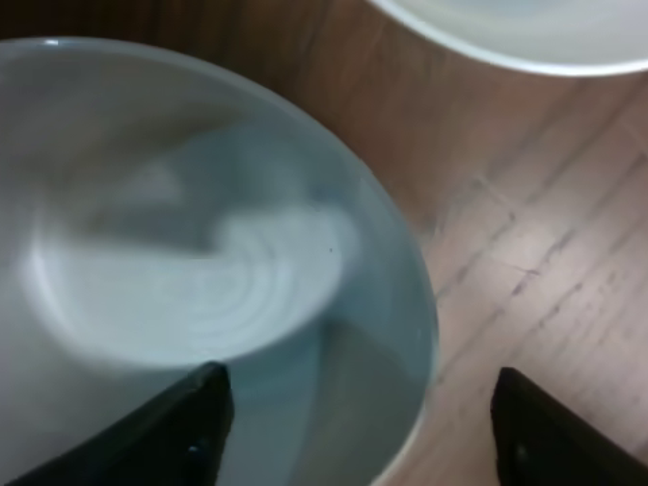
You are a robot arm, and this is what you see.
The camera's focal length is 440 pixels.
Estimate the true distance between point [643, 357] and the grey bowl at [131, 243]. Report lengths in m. about 0.171 m
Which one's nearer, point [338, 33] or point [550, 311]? point [338, 33]
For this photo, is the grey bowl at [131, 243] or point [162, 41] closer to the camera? point [162, 41]
